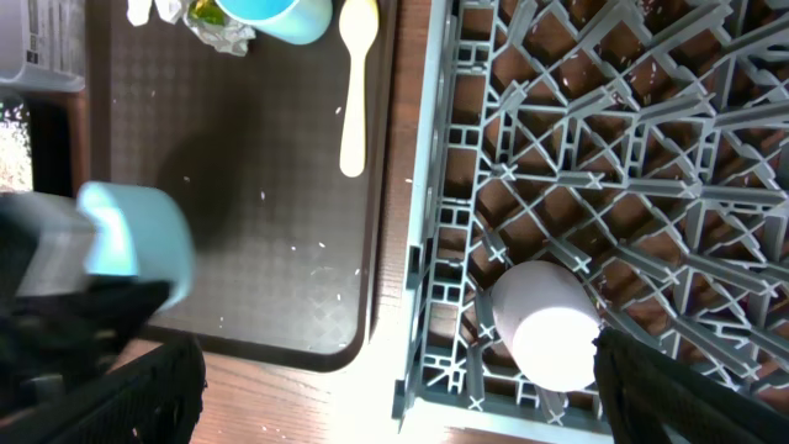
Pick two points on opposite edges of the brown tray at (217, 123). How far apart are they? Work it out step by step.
Physical size ≈ 29.1 cm
Edge pixels: (241, 58), (241, 357)
Apparent size = 357 − 58 = 299 px
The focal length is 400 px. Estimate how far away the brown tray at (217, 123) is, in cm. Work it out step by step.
Distance = focal length × physical size ÷ apparent size = 400 × 29.1 ÷ 299 = 38.9 cm
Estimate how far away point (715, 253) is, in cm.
30.9
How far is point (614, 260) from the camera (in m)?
0.329
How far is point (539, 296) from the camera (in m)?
0.263
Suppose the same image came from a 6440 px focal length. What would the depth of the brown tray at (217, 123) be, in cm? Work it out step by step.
Distance = focal length × physical size ÷ apparent size = 6440 × 29.1 ÷ 299 = 626.8 cm
